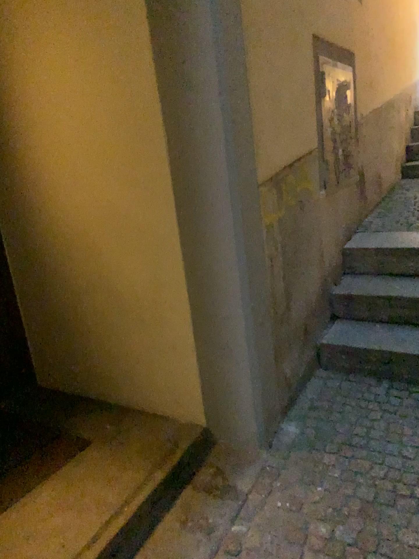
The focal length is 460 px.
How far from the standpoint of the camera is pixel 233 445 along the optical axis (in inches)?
75.9

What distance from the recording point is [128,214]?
1.88m

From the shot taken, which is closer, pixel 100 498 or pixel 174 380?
pixel 100 498

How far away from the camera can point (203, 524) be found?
158 cm

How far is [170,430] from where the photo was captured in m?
2.01

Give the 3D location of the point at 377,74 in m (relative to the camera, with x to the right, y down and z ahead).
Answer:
(1.32, -1.55, 3.60)

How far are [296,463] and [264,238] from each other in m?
0.90

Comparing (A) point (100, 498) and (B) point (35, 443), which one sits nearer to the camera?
(A) point (100, 498)

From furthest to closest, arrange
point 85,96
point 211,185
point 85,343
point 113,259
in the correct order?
point 85,343 > point 113,259 > point 85,96 > point 211,185

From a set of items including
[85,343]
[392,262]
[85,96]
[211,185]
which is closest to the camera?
[211,185]

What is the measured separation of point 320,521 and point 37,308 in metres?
1.65

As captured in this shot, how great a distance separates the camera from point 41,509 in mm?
1636

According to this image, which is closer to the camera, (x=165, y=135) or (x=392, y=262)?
(x=165, y=135)

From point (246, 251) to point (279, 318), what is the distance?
46 cm

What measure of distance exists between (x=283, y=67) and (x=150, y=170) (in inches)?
30.4

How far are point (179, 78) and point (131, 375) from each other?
130 cm

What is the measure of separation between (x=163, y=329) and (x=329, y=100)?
1.60m

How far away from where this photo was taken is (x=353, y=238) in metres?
3.03

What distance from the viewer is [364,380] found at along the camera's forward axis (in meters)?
2.33

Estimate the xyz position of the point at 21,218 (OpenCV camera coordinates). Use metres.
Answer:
(-0.91, -0.27, 2.26)

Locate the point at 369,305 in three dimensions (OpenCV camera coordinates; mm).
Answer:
(919, 185, 2645)

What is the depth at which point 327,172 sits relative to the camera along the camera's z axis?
2584mm

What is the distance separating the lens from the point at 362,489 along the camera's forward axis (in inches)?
65.1
